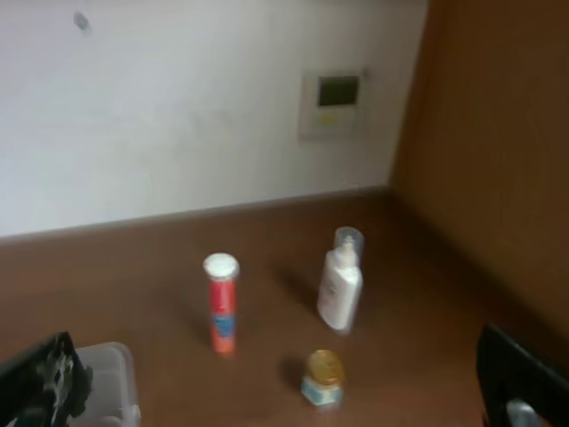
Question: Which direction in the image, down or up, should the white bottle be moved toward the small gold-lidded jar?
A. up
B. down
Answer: B. down

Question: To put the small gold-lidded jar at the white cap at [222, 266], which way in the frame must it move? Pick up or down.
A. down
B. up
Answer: B. up

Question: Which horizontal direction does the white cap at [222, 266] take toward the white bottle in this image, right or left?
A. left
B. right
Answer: B. right

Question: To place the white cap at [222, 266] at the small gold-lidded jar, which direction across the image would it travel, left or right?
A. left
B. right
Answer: B. right

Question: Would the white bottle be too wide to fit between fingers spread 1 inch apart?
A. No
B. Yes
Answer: B. Yes

